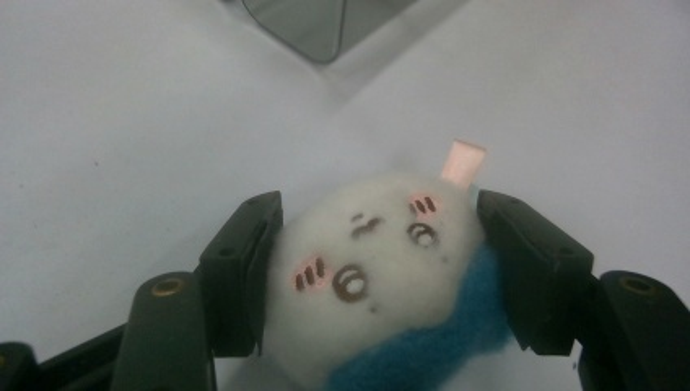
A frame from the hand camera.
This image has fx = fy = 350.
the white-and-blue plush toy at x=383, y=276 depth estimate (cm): 7
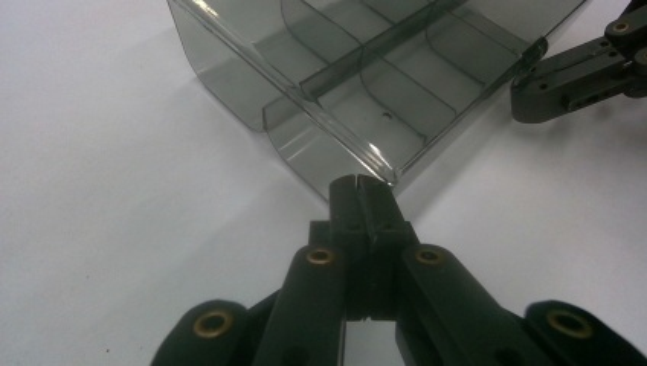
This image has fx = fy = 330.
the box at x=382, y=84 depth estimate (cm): 18
